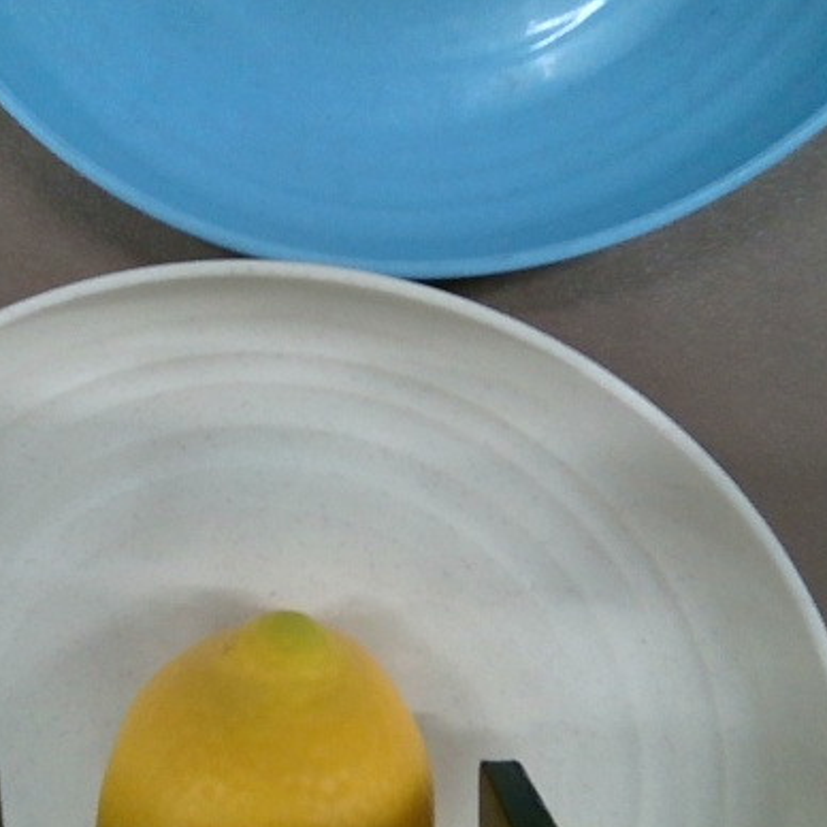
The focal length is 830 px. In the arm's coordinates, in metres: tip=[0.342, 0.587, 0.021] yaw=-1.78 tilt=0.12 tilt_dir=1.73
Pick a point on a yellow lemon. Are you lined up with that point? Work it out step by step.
Yellow lemon: pixel (263, 806)
Where the gripper would land: (240, 778)
Offset right in the picture ≈ 0.008 m
Offset up in the picture ≈ 0.012 m (measured parallel to the ground, though from here the point appears below the landing spot)
Picture right, in the arm's axes = (cos(yaw), sin(yaw)) = (cos(-1.78), sin(-1.78)) = (-0.208, -0.978)
Picture up, in the arm's axes = (-sin(yaw), cos(yaw)) = (0.978, -0.208)
Move = offset right × picture right + offset up × picture up = 0.008 × (-0.208, -0.978) + 0.012 × (0.978, -0.208) = (0.010, -0.010) m
New position = tip + move = (0.342, 0.587) + (0.010, -0.010) = (0.352, 0.577) m
Length of the move = √(0.010² + (-0.010)²) = 0.014 m
Lined up (within 0.02 m)? 0.014 < 0.02, so yes
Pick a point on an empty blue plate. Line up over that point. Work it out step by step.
Empty blue plate: pixel (463, 90)
Where the gripper would land: (240, 778)
Offset right in the picture ≈ 0.041 m
Offset up in the picture ≈ 0.131 m
Picture right, in the arm's axes = (cos(yaw), sin(yaw)) = (cos(-1.78), sin(-1.78)) = (-0.208, -0.978)
Picture up, in the arm's axes = (-sin(yaw), cos(yaw)) = (0.978, -0.208)
Move = offset right × picture right + offset up × picture up = 0.041 × (-0.208, -0.978) + 0.131 × (0.978, -0.208) = (0.120, -0.067) m
New position = tip + move = (0.342, 0.587) + (0.120, -0.067) = (0.462, 0.520) m
Length of the move = √(0.120² + (-0.067)²) = 0.137 m
Lined up already (within 0.02 m)? 0.137 ≥ 0.02, so no
